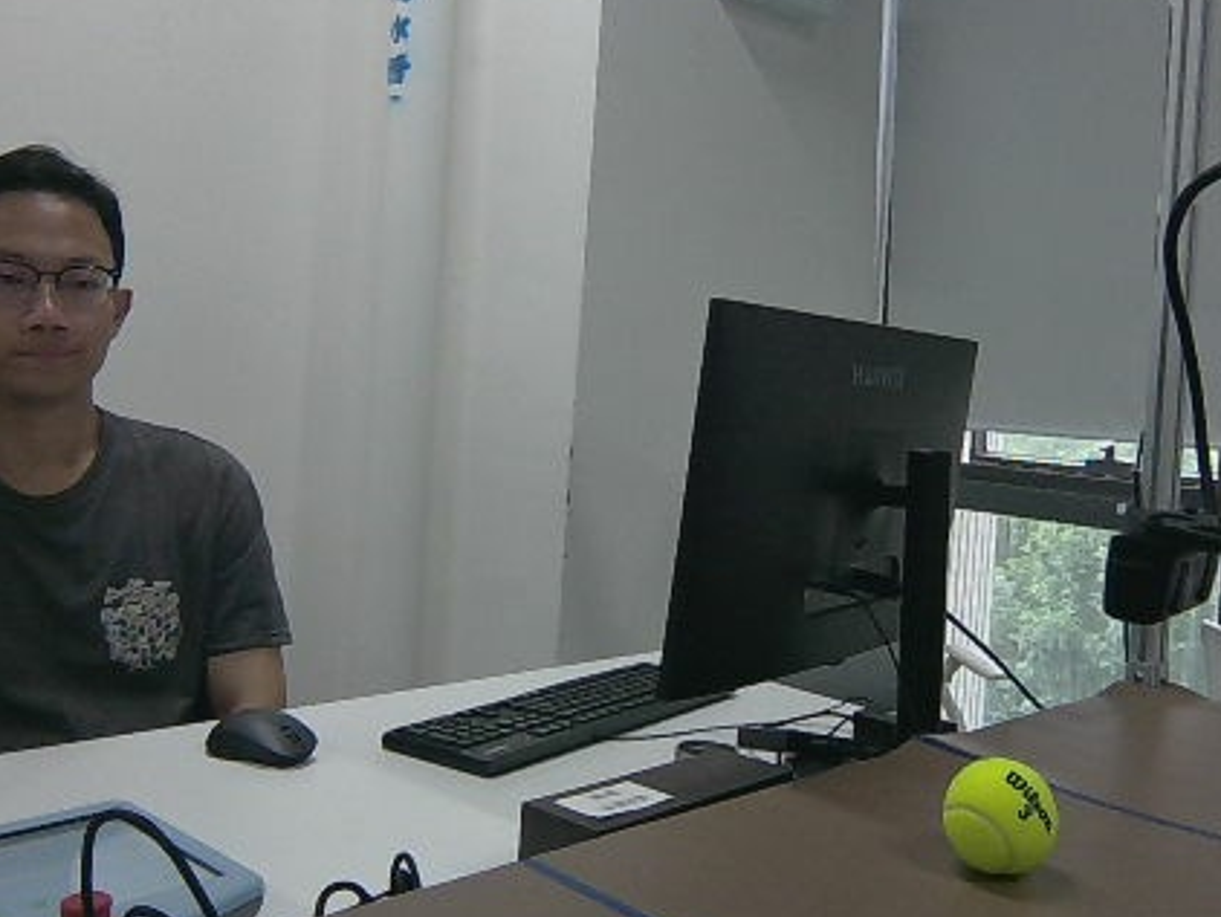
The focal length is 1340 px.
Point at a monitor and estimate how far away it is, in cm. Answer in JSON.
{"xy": [828, 432], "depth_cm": 118.2}
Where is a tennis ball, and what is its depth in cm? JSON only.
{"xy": [1002, 822], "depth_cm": 79.3}
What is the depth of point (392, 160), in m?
2.536
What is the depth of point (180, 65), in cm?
234.6
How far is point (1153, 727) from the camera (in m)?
1.183
